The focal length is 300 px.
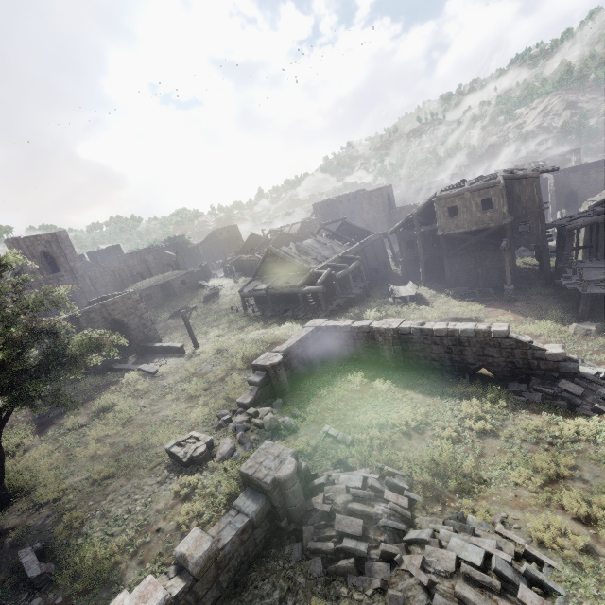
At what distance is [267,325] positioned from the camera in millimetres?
28422

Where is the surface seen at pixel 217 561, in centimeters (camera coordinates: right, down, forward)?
(-200, 615, 716)

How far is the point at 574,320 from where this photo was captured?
18.1 metres

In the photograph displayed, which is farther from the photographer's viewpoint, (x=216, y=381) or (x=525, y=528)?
(x=216, y=381)

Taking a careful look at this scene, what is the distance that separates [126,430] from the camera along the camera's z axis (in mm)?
15094

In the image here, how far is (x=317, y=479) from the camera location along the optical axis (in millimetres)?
9844

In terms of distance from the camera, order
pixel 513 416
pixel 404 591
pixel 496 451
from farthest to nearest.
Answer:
1. pixel 513 416
2. pixel 496 451
3. pixel 404 591

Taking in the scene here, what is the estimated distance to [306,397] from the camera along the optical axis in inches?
597

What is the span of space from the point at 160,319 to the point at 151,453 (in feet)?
83.3

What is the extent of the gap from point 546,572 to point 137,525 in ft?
36.1

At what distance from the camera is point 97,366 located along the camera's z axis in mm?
22609

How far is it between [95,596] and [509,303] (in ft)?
87.4

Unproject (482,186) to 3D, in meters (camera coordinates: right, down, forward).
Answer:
(13.60, -8.74, 22.84)

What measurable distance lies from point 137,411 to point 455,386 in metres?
16.6

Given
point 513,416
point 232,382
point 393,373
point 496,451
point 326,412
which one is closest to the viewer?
point 496,451

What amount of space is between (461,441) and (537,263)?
95.2ft

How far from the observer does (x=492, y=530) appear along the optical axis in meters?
7.49

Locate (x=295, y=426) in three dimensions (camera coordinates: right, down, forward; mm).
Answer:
(-302, 5291, 12875)

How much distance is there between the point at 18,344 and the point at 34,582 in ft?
23.1

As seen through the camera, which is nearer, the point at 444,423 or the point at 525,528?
the point at 525,528

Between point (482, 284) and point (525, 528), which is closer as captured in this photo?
point (525, 528)

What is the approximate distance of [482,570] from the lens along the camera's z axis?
20.9 feet

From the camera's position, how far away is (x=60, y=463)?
1356 cm
